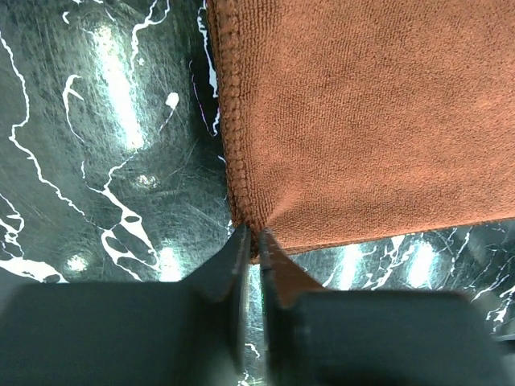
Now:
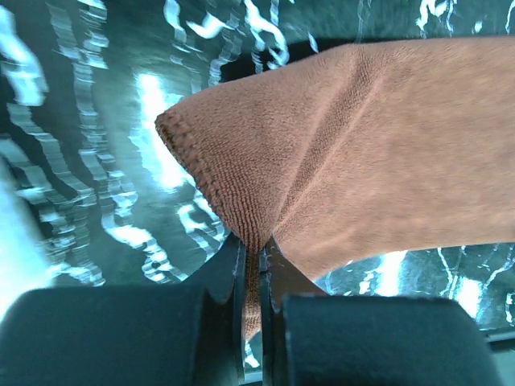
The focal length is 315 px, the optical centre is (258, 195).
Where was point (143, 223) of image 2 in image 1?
[41, 254]
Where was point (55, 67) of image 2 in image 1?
out of view
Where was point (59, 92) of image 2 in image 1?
out of view
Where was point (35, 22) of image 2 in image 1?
out of view
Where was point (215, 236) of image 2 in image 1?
[148, 268]
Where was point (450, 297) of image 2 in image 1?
on the gripper
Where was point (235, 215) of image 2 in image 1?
moved
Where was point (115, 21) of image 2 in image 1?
out of view
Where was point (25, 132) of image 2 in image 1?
out of view
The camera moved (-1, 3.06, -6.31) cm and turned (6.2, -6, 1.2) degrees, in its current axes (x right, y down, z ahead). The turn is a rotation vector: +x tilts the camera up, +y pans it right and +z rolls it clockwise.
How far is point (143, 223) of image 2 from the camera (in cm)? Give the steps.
Match in image 1: (41, 254)
Lens distortion: small
Without the rotation = (41, 254) rotated by (-6.2, 6, -1.2) degrees = (83, 289)
Parallax in y = 289 − 223 = 66 px
Pixels from centre = 289 − 195 = 94 px
Depth = (focal length × move down − pixels from centre × move ahead) / parallax = (315 × 3.06 − 94 × (-6.31)) / 66 = (963.9 − (-593.14)) / 66 = 1557.04 / 66 = 23.6 cm
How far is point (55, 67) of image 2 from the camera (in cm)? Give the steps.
Match in image 1: out of view, so can't triangulate
Depth ≈ 18.0 cm
